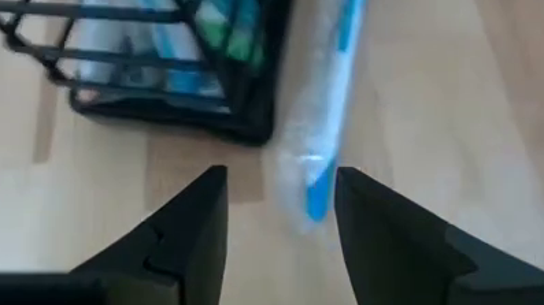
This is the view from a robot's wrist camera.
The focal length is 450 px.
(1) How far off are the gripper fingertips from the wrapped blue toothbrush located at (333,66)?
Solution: About 2.9 in
